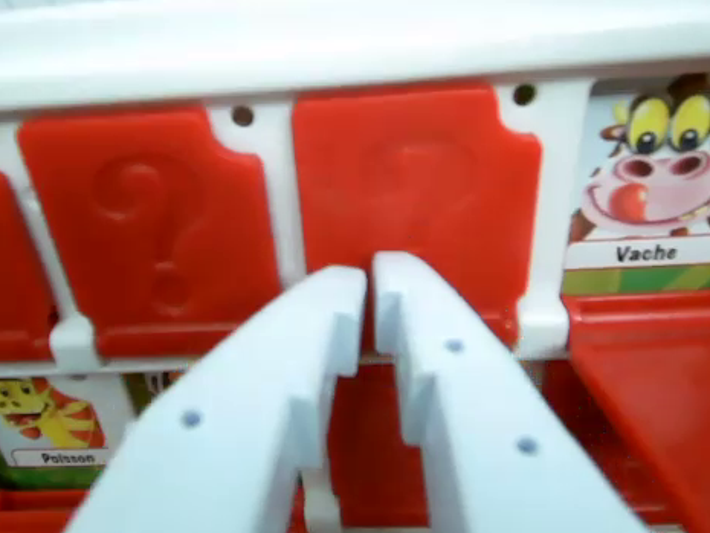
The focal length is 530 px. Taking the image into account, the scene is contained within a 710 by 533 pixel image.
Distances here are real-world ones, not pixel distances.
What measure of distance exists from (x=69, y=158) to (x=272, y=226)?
1.00 inches

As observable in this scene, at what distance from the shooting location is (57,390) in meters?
0.091

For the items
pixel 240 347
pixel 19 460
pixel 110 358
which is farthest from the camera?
pixel 19 460

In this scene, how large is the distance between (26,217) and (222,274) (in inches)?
1.03

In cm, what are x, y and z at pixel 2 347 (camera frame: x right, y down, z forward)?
(-5.0, 1.2, 7.3)

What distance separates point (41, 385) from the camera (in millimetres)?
90

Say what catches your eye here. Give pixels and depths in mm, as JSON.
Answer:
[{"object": "white board", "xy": [280, 34], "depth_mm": 54}, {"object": "Vache card", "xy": [661, 168], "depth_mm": 69}]

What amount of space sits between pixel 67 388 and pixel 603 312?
80 mm

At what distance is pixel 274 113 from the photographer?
0.059m

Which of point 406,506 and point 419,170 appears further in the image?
point 406,506

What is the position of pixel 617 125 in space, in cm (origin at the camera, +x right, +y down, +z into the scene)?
(3.2, -1.7, 6.6)

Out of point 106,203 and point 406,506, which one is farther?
point 406,506

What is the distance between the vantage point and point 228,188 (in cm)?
6.2

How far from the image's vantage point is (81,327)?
73 mm

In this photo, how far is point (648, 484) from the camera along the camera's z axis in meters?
0.091

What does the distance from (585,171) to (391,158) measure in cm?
2.7

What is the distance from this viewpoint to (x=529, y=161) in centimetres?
6.1

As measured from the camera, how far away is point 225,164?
0.199 ft
